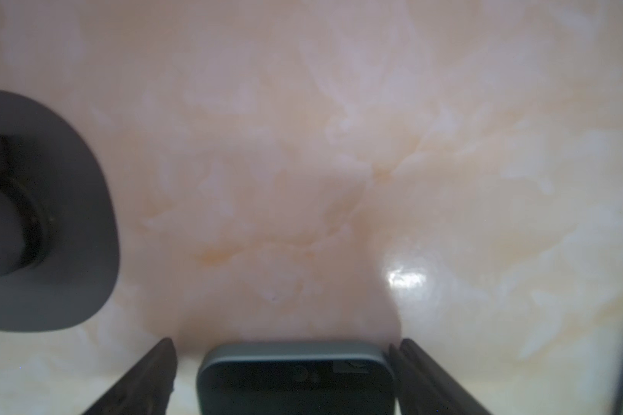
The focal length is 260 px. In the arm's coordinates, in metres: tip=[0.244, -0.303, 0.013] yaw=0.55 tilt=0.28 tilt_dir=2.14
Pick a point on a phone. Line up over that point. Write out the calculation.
Phone: pixel (295, 391)
Where the gripper would land: (281, 356)
Error right in the picture ≈ 0.006 m
Error up in the picture ≈ -0.012 m
Picture right, in the arm's axes = (cos(yaw), sin(yaw)) = (cos(0.55), sin(0.55)) = (0.853, 0.523)
Picture up, in the arm's axes = (-sin(yaw), cos(yaw)) = (-0.523, 0.853)
Move = error right * picture right + error up * picture up = 0.006 * (0.853, 0.523) + (-0.012) * (-0.523, 0.853) = (0.011, -0.007) m
Target = tip + move = (0.244, -0.303) + (0.011, -0.007) = (0.255, -0.310) m
Length of the move = sqrt(0.011^2 + (-0.007)^2) = 0.013 m
Lined up before moving (within 0.02 m)? 0.013 < 0.02, so yes
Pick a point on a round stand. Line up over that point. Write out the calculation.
Round stand: pixel (67, 296)
Where the gripper would land: (281, 356)
Error right in the picture ≈ -0.081 m
Error up in the picture ≈ 0.019 m
Picture right, in the arm's axes = (cos(yaw), sin(yaw)) = (cos(0.55), sin(0.55)) = (0.853, 0.523)
Picture up, in the arm's axes = (-sin(yaw), cos(yaw)) = (-0.523, 0.853)
Move = error right * picture right + error up * picture up = -0.081 * (0.853, 0.523) + 0.019 * (-0.523, 0.853) = (-0.079, -0.026) m
Target = tip + move = (0.244, -0.303) + (-0.079, -0.026) = (0.165, -0.329) m
Length of the move = sqrt((-0.079)^2 + (-0.026)^2) = 0.083 m
Lined up before moving (within 0.02 m)? 0.083 >= 0.02, so no
